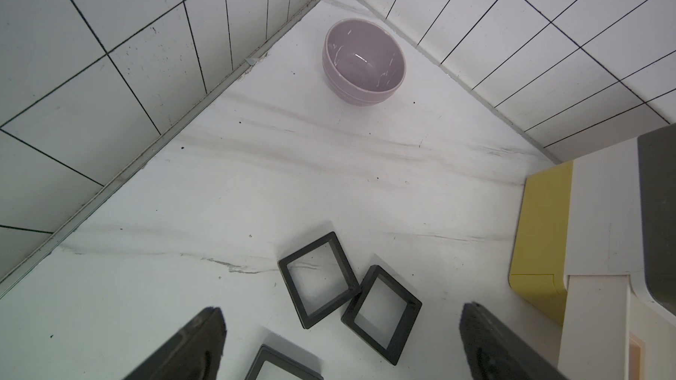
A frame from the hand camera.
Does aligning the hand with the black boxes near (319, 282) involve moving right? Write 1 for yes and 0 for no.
0
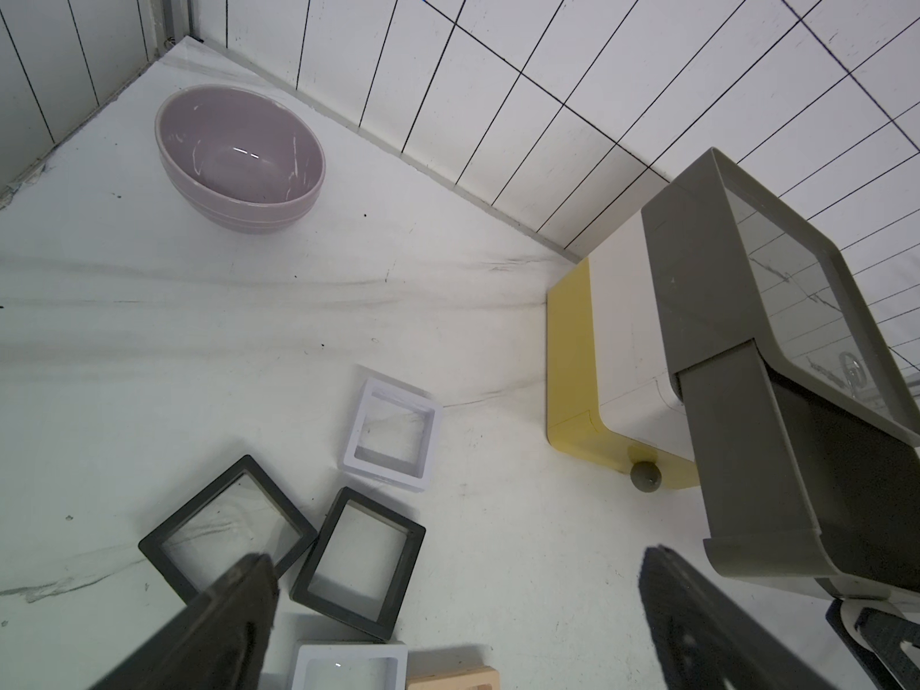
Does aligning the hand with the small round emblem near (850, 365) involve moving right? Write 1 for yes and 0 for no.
1
